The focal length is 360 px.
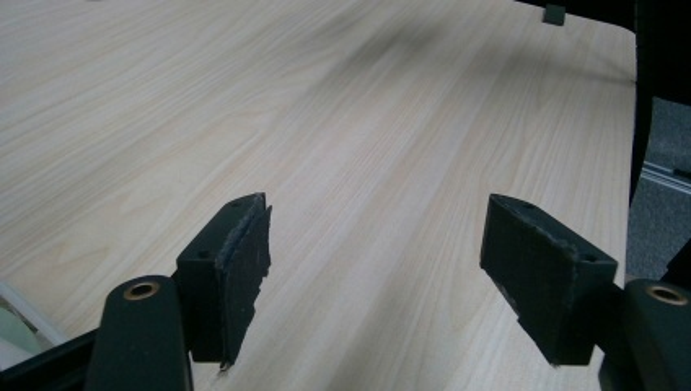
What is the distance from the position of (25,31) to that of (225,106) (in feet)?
0.726

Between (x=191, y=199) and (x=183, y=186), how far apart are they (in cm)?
1.2

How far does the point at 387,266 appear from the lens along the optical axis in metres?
0.182

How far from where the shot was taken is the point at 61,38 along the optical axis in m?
0.310

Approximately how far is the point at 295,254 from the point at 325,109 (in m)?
0.121

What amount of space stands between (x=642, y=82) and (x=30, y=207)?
0.451 meters

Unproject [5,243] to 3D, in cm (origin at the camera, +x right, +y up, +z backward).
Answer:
(-17.5, -2.5, -18.1)

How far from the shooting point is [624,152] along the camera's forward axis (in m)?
0.245

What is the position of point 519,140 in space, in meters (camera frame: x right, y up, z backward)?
(0.122, 0.039, -0.248)

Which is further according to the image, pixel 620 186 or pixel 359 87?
pixel 359 87

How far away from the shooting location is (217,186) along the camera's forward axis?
211 millimetres

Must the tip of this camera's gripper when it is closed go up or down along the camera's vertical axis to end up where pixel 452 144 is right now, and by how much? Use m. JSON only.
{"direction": "up", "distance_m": 0.043}

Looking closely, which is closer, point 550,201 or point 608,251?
point 608,251

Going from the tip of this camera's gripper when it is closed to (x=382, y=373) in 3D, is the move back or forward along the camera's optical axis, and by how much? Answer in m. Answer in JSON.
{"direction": "forward", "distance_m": 0.036}

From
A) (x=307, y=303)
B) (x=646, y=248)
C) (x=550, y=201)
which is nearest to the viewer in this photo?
(x=307, y=303)

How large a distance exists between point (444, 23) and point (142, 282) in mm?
371

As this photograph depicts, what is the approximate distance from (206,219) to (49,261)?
0.077m

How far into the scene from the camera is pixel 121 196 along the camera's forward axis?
20.3cm

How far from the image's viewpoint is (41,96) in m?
0.257

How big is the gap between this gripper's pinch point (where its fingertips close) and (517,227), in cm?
4.2

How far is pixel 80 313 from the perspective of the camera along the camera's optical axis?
16.1 centimetres

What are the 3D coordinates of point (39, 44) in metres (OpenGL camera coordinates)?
(-0.262, 0.129, -0.301)

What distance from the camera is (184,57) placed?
29.7cm

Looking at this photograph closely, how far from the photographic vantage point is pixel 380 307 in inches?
6.64

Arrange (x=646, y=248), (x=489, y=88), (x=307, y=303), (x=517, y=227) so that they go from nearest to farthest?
(x=517, y=227) → (x=307, y=303) → (x=489, y=88) → (x=646, y=248)

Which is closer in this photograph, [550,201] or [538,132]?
[550,201]

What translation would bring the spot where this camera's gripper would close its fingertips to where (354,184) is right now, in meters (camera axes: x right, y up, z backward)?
(-0.004, 0.014, -0.102)
